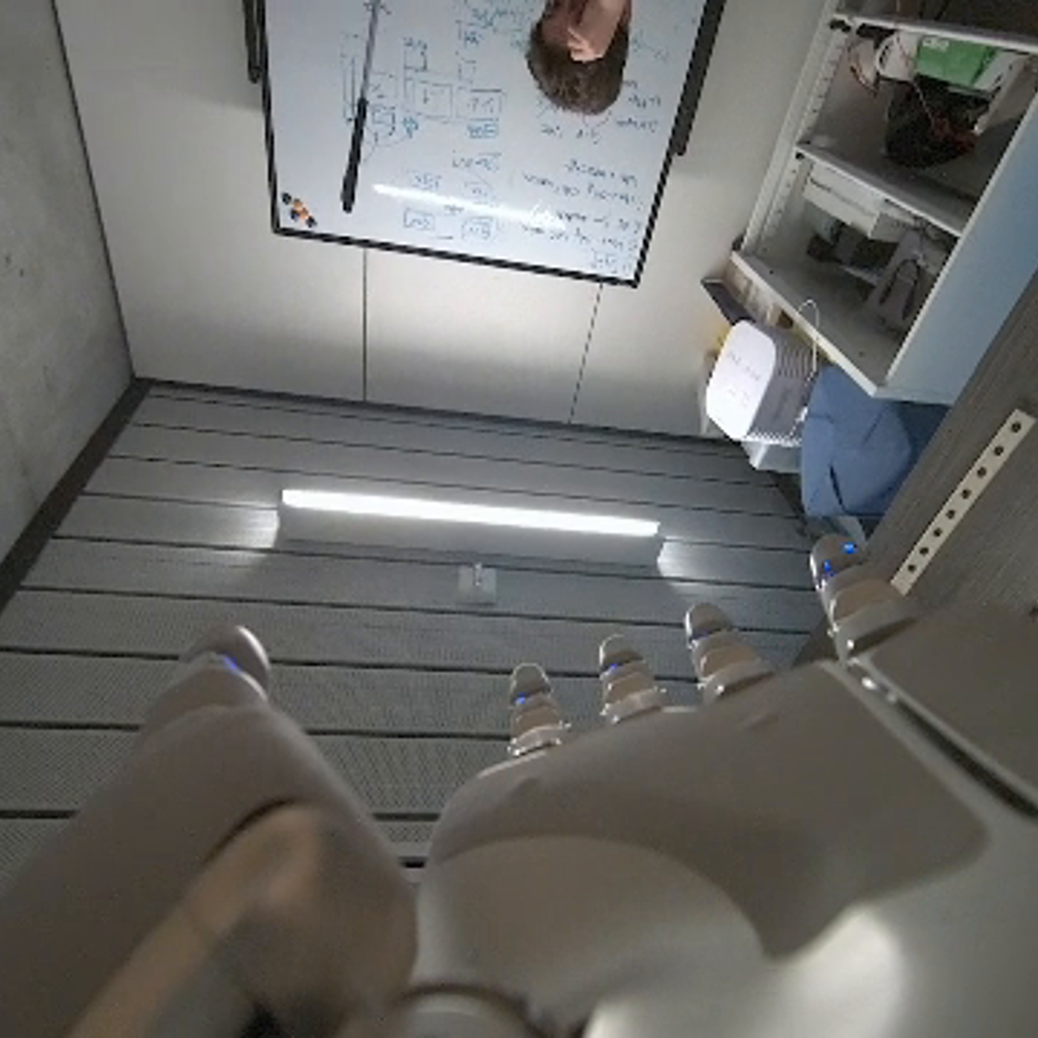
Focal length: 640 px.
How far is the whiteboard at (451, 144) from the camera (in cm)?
190.1
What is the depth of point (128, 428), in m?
2.307
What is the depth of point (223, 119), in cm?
206.0
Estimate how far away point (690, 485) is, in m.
2.644
